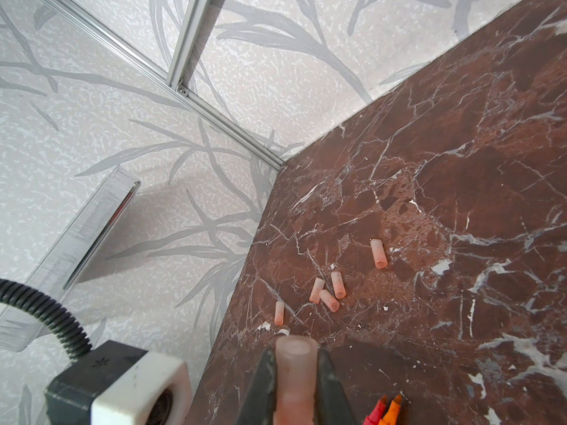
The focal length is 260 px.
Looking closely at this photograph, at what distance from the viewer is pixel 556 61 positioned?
0.899ft

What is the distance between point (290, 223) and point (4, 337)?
53.5 cm

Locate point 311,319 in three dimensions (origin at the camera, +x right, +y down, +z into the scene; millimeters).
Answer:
(45, 158, 404)

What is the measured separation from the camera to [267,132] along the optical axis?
82.6 centimetres

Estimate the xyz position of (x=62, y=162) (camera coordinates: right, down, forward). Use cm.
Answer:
(-51.2, -10.9, 61.8)

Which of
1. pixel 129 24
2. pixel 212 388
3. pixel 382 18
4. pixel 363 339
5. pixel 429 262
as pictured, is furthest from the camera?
pixel 129 24

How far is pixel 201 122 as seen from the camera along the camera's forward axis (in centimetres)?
81.7

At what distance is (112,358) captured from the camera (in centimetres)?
11.9

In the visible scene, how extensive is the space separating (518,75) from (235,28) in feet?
1.740

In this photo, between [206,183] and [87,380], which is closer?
[87,380]

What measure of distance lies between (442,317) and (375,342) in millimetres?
82

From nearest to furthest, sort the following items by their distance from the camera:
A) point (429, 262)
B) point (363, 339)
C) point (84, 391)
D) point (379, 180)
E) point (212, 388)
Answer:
point (84, 391) → point (429, 262) → point (363, 339) → point (379, 180) → point (212, 388)

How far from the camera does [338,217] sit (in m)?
0.472

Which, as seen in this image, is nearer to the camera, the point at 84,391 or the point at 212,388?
the point at 84,391

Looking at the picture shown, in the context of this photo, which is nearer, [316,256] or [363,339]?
[363,339]

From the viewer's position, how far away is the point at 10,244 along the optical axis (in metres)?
0.549

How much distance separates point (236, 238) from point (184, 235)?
15.3cm

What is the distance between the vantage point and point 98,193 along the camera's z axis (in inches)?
21.90

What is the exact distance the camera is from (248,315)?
57.6 cm

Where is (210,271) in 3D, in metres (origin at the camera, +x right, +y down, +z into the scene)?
(-0.208, 0.158, 0.751)

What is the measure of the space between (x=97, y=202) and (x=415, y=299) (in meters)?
0.606

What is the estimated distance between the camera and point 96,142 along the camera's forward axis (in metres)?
0.661

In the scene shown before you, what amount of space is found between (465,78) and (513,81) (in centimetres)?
7.4
